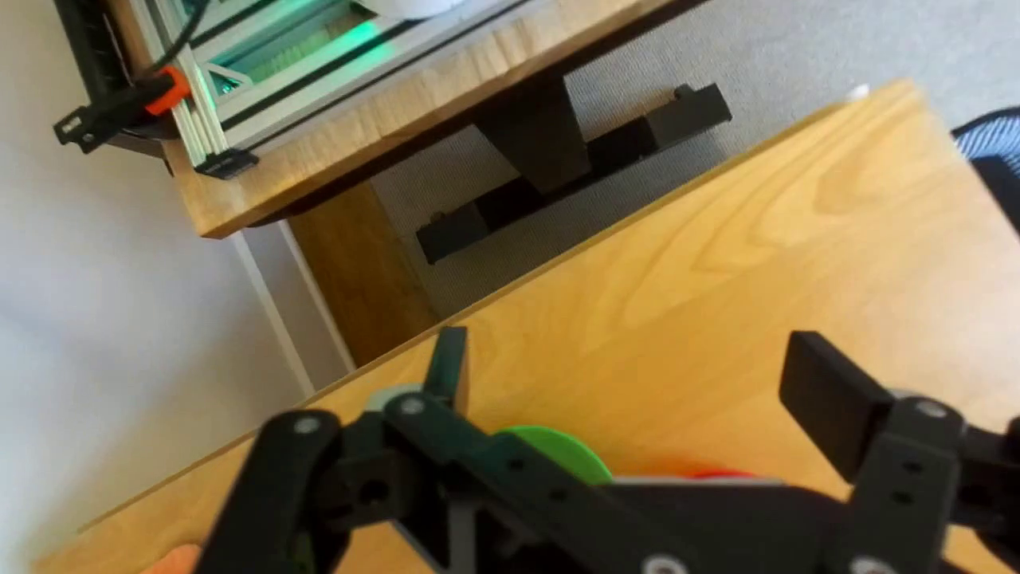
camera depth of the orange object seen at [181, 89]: 0.483 metres
